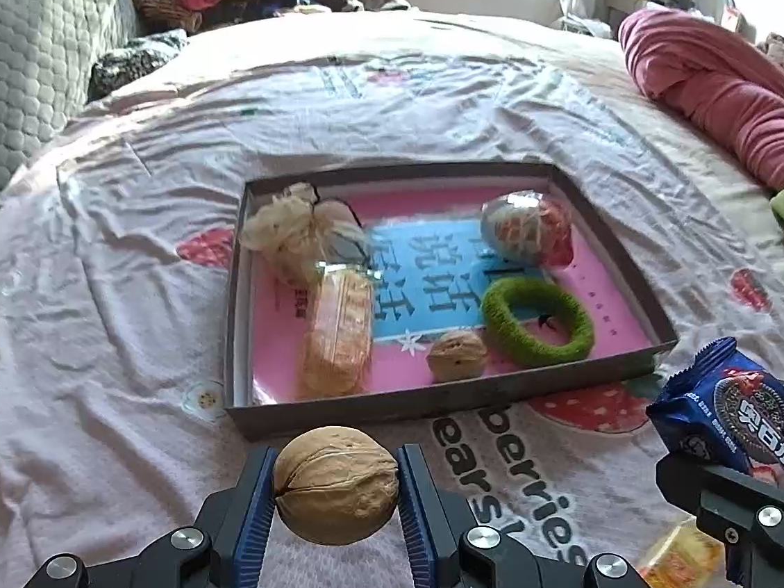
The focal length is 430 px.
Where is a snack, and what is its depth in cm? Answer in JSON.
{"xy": [340, 313], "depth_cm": 26.9}
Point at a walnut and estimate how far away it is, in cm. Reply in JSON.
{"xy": [332, 476], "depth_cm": 10.4}
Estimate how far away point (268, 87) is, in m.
0.608
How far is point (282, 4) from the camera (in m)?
1.327
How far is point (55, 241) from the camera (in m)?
0.397
